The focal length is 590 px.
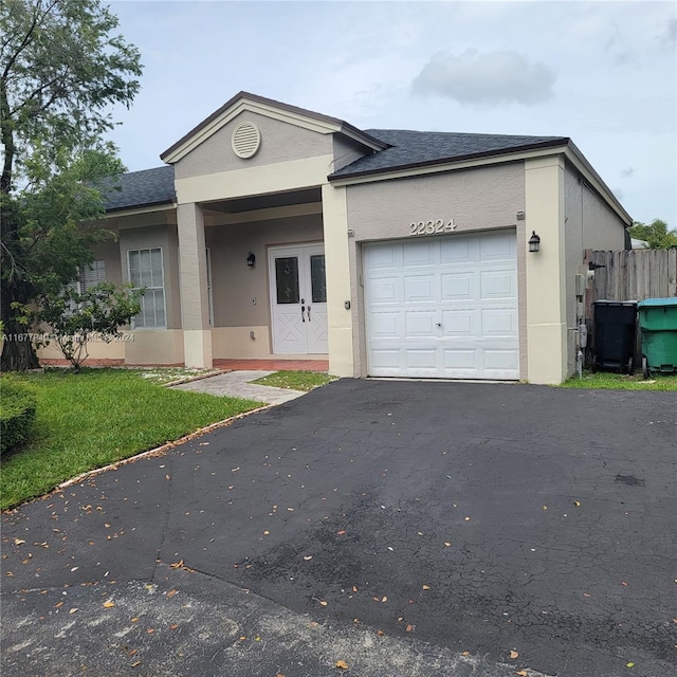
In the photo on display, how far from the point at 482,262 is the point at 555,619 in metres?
6.88

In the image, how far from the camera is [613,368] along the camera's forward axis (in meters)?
9.49

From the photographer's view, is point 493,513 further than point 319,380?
No

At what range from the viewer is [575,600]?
119 inches

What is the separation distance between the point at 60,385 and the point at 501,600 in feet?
27.6

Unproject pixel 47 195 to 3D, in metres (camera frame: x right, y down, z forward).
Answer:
(-5.14, -2.53, 10.41)

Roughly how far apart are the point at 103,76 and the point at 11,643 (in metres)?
11.4

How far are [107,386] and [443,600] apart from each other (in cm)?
748

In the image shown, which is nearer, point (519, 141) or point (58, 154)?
point (519, 141)

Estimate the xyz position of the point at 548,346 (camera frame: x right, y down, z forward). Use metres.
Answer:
(3.07, 0.12, 8.61)

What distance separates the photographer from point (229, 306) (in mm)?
13266

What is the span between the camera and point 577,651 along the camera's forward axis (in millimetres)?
2609

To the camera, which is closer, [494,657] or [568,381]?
[494,657]

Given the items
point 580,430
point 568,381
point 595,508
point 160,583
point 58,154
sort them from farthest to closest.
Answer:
point 58,154 → point 568,381 → point 580,430 → point 595,508 → point 160,583

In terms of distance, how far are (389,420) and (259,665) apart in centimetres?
441

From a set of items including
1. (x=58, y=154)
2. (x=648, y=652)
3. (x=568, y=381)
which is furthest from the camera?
(x=58, y=154)

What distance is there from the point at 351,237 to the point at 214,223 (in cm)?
450

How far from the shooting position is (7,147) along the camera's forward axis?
11.2 metres

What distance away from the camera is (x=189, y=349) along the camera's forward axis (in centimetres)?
1165

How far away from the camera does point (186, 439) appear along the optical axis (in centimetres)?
656

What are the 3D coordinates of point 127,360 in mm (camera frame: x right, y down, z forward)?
(-4743, 487, 13250)

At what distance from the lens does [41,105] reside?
11.4 meters

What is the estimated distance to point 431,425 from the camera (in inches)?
258
